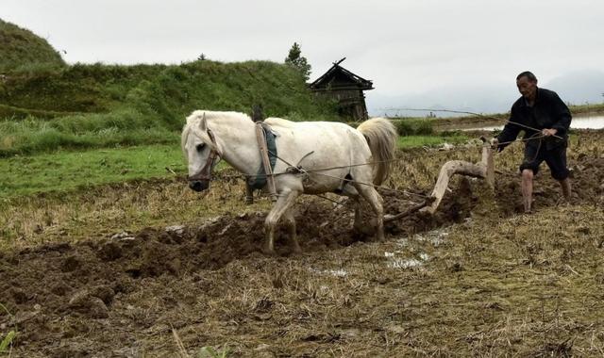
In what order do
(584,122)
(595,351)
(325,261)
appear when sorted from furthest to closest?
(584,122)
(325,261)
(595,351)

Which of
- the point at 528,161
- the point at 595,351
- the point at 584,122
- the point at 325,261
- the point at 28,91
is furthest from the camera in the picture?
the point at 584,122

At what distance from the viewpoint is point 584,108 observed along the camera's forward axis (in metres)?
46.4

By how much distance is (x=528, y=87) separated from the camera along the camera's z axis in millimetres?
8781

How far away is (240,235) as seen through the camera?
8359mm

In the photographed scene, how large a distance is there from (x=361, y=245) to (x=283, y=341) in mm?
3510

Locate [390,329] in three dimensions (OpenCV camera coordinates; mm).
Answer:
(603, 1029, 4703)

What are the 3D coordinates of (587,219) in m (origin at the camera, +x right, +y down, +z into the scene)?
(3.26, 0.46, 7.86)

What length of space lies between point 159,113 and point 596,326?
83.7 ft

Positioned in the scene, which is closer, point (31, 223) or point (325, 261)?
point (325, 261)

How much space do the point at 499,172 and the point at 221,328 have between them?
708 centimetres

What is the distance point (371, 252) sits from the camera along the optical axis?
7.42 meters

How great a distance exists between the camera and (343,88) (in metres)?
36.8

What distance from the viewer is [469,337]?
170 inches

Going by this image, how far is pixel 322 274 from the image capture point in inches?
256

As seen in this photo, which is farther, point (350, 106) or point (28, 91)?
point (350, 106)

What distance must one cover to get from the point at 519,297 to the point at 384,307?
1.02m

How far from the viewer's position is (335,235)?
8.79m

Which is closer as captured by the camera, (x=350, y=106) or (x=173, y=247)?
(x=173, y=247)

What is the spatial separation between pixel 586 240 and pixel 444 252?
1.40m

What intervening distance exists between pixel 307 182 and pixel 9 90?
938 inches

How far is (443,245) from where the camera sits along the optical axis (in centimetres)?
752

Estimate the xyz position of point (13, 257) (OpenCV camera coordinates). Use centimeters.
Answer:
(-325, 89, 777)
